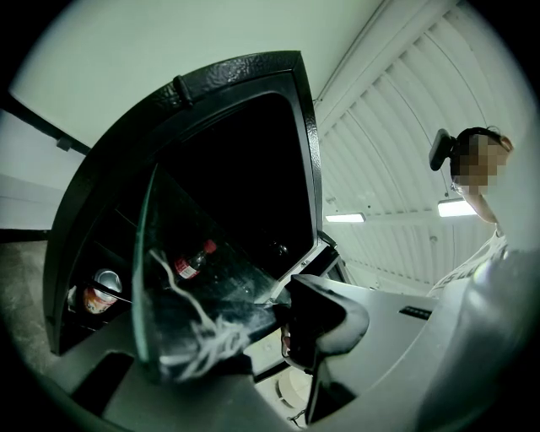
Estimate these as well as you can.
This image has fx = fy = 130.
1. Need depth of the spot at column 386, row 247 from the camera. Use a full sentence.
Seen from the camera, the spot at column 386, row 247 lies at a depth of 2.18m.
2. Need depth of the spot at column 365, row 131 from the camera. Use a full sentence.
Seen from the camera, the spot at column 365, row 131 lies at a depth of 1.31m.
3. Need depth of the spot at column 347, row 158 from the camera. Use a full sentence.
Seen from the camera, the spot at column 347, row 158 lies at a depth of 1.88m.
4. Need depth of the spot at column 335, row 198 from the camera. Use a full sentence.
Seen from the camera, the spot at column 335, row 198 lies at a depth of 2.82m.
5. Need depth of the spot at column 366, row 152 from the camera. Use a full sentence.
Seen from the camera, the spot at column 366, row 152 lies at a depth of 1.51m.
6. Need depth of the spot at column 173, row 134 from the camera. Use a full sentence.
Seen from the camera, the spot at column 173, row 134 lies at a depth of 0.06m.
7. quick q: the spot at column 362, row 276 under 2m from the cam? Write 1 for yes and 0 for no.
0
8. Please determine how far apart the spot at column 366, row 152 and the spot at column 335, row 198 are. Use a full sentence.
As the crow flies, the spot at column 366, row 152 to the spot at column 335, row 198 is 1.42m.
